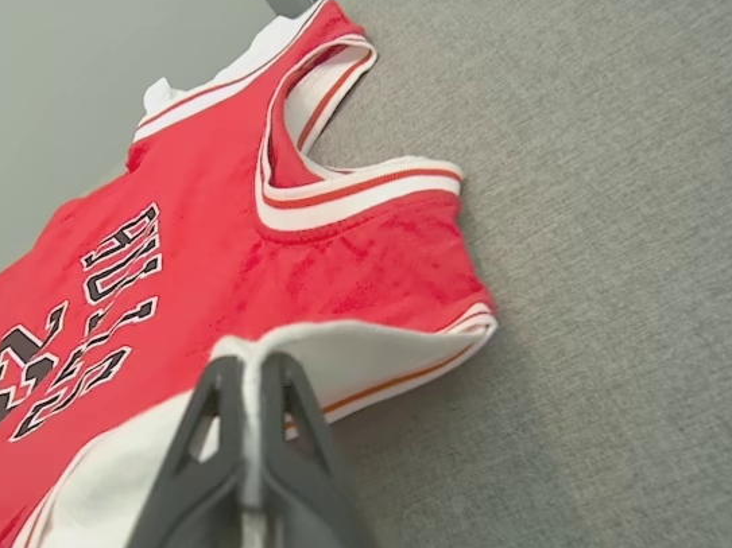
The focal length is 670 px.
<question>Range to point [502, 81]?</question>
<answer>263 mm</answer>
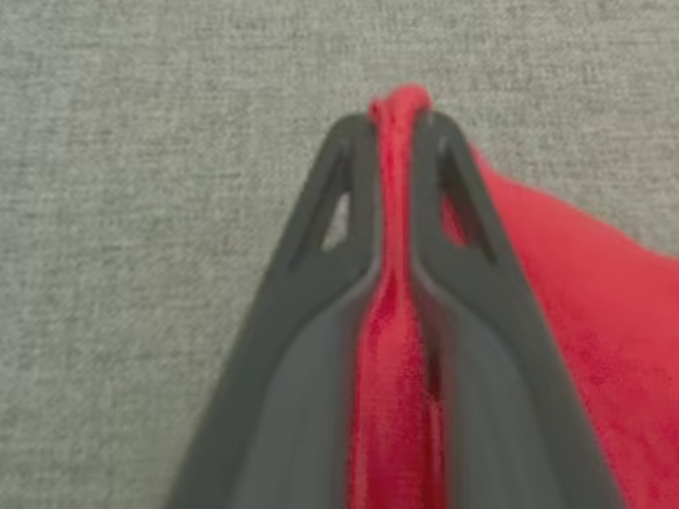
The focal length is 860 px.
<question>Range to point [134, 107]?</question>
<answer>138 mm</answer>
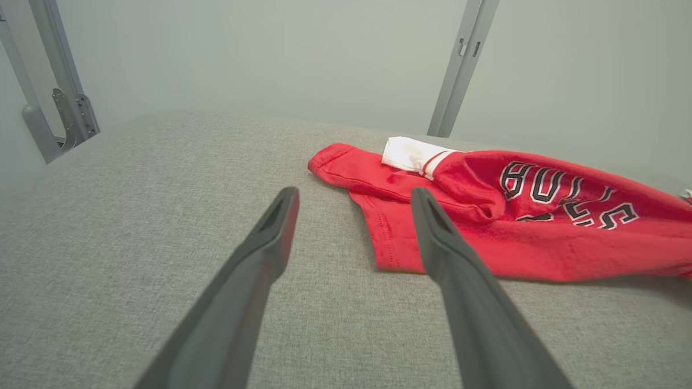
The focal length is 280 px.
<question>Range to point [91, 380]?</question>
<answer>148 mm</answer>
